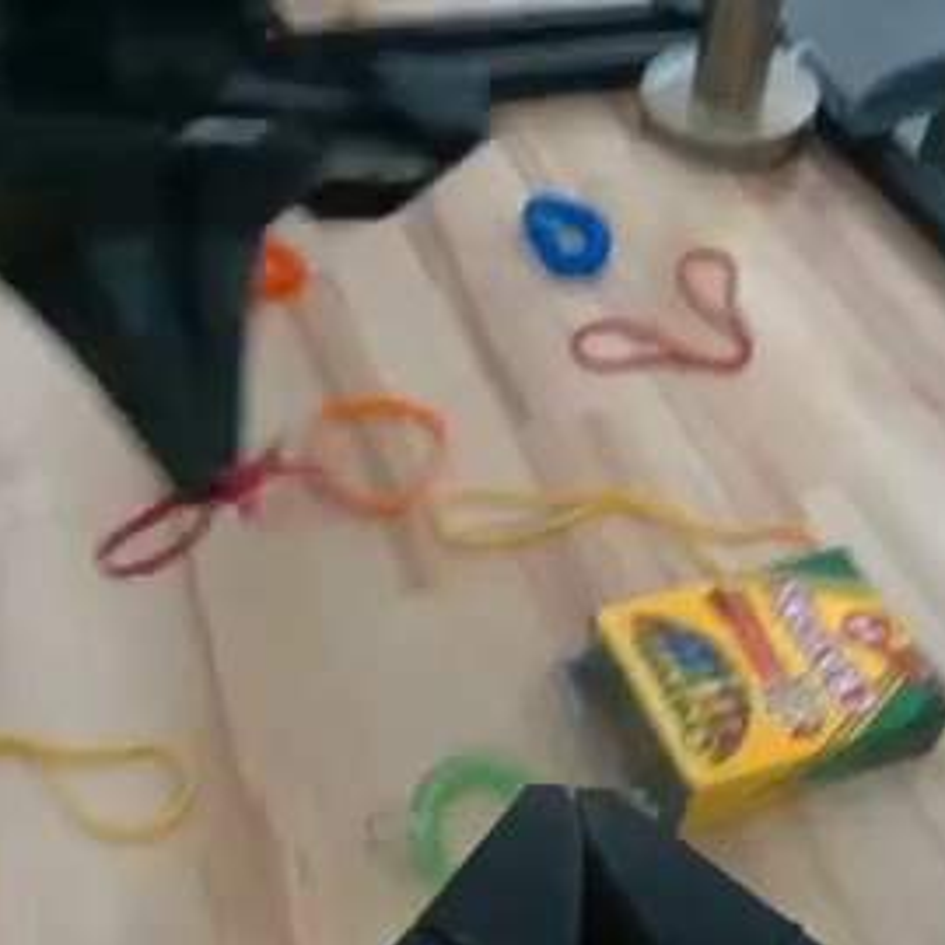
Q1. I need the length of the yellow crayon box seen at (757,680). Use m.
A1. 0.104

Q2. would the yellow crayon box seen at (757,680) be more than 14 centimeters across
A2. No

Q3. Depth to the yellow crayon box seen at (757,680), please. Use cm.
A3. 35.7

